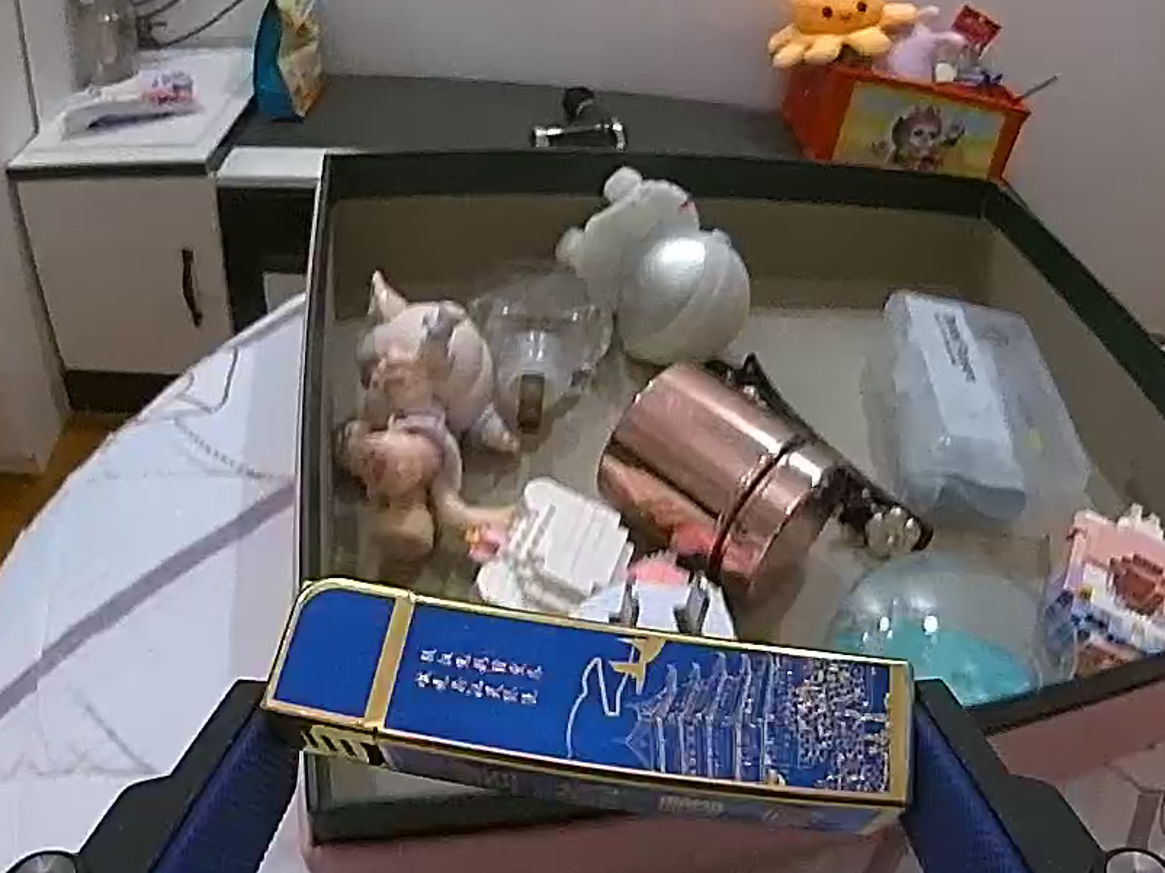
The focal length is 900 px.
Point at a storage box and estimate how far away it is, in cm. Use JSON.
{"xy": [833, 240], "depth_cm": 34.4}
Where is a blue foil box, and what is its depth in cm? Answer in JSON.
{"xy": [421, 686], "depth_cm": 10.1}
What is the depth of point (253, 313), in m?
1.172
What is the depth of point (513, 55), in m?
1.291
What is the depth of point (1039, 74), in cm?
131.0
